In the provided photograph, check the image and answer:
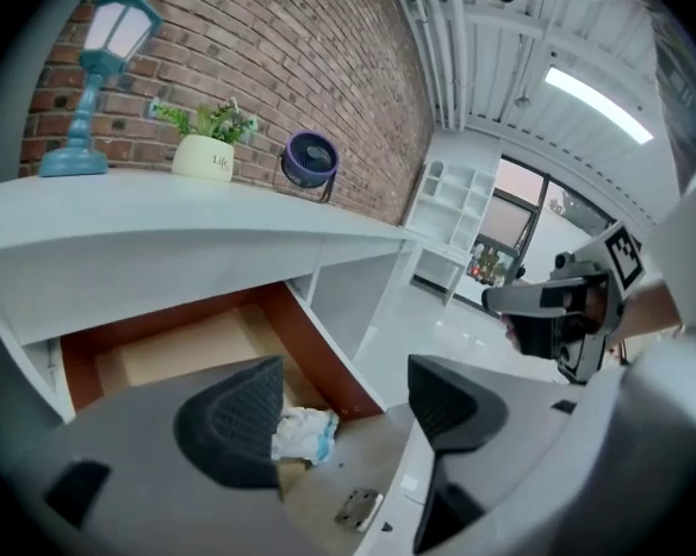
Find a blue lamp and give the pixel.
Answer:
[91, 81]

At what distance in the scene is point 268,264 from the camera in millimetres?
177

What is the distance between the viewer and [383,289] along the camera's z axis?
2.457 ft

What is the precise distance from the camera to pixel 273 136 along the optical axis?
1.844 ft

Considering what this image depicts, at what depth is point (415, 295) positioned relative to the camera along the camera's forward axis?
2.263m

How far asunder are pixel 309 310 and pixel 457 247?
266.9cm

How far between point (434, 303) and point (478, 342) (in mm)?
741

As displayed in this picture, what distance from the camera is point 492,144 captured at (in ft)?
6.205

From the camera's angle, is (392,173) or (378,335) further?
(392,173)

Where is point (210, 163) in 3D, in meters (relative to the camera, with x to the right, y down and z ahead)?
(-0.252, -0.208, 0.247)

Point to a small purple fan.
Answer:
(309, 158)

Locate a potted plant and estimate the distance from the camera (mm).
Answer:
(209, 151), 235 mm

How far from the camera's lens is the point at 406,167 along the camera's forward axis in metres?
1.894

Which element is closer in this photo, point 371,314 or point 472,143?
point 371,314

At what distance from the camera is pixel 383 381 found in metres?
0.933

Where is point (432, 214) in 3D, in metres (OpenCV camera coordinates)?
(1.232, -0.924, 2.411)

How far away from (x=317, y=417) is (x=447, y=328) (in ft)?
6.366

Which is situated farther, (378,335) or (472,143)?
(472,143)

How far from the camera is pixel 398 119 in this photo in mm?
1237

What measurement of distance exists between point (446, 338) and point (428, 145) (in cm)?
274.2

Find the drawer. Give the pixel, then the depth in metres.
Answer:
[323,356], 0.256 metres
